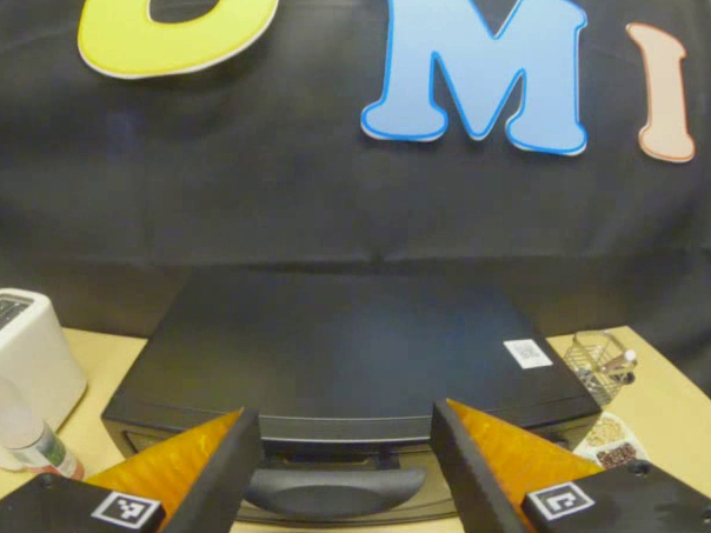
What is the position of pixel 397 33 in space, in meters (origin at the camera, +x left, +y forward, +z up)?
(-0.060, 0.400, 0.342)

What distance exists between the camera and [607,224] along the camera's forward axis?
0.54 meters

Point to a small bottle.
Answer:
(10,412)

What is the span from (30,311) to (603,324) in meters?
0.96

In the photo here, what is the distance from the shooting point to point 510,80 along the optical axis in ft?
1.45

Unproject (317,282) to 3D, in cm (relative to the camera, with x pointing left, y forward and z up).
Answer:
(3.9, 38.0, -1.9)

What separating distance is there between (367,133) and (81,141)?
15.87 inches

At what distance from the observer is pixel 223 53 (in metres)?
0.37

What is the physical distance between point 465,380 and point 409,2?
0.51 m

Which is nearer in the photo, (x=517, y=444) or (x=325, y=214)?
(x=517, y=444)

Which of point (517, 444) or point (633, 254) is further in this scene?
point (633, 254)

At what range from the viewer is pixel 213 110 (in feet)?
1.36

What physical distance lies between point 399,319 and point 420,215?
23.3 cm

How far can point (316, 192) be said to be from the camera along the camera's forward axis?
0.48 meters

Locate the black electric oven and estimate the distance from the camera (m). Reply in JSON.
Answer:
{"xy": [333, 361], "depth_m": 0.265}

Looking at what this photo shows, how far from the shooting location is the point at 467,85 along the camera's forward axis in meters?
0.44

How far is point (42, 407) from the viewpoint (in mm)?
299

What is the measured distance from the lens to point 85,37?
0.32m

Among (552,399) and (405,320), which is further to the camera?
(405,320)
